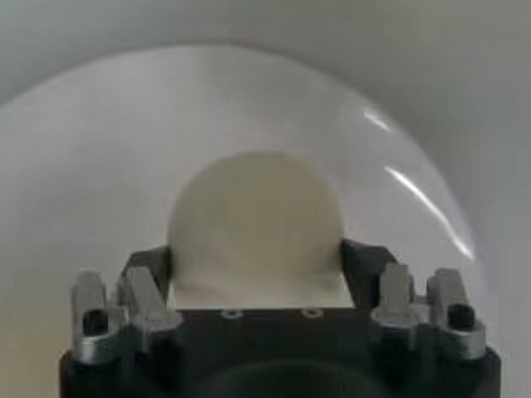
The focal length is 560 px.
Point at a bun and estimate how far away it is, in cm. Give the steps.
Pixel: (255, 215)
Edge pixels: (167, 231), (343, 231)
Span in pixels = 343 - 167 = 176 px
Real span ~ 7.1 cm
Depth = focal length * real span / span in pixels = 560 * 7.1 / 176 = 22.6 cm
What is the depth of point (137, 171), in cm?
26.4
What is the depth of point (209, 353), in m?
0.144
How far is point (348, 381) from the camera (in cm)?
13.4
